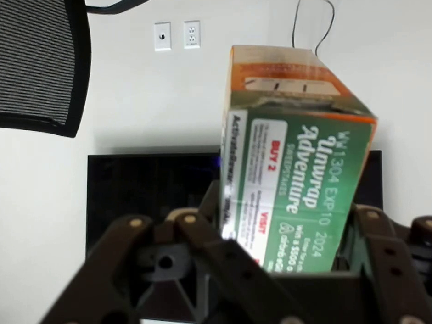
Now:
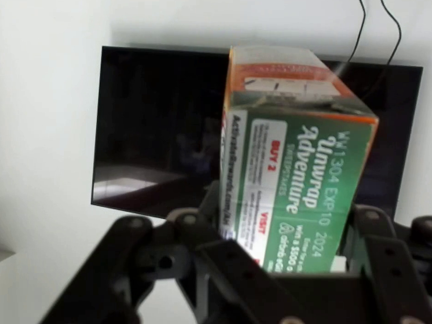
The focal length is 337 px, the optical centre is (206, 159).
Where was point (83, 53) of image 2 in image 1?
[69, 161]
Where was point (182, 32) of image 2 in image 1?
[161, 135]
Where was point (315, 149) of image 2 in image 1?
moved
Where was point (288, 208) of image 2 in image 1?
moved
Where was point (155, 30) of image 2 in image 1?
[137, 135]
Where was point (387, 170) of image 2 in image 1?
hidden
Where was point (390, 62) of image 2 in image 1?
hidden
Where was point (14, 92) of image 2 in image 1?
[1, 204]
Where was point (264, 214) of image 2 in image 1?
moved
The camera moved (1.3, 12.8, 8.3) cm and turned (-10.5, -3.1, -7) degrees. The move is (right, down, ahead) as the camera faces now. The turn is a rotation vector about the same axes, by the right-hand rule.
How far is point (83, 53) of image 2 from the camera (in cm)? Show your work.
Match in image 1: (69, 161)
Lens distortion: small
Corrected for the turn = (69, 161) rotated by (10.5, 3.1, 7) degrees = (92, 84)
Parallax in y = 84 - 53 = 31 px
Pixels from centre = 84 - 159 = -75 px
Depth = (focal length * move down - pixels from centre * move ahead) / parallax = (337 * 12.8 - (-75) * 8.3) / 31 = (4313.6 - (-622.5)) / 31 = 4936.1 / 31 = 159.2 cm
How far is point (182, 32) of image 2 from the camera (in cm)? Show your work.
Match in image 1: (161, 135)
Lens distortion: small
Corrected for the turn = (161, 135) rotated by (10.5, 3.1, 7) degrees = (185, 67)
Parallax in y = 67 - 32 = 35 px
Pixels from centre = 67 - 159 = -92 px
Depth = (focal length * move down - pixels from centre * move ahead) / parallax = (337 * 12.8 - (-92) * 8.3) / 35 = (4313.6 - (-763.6)) / 35 = 5077.2 / 35 = 145.1 cm
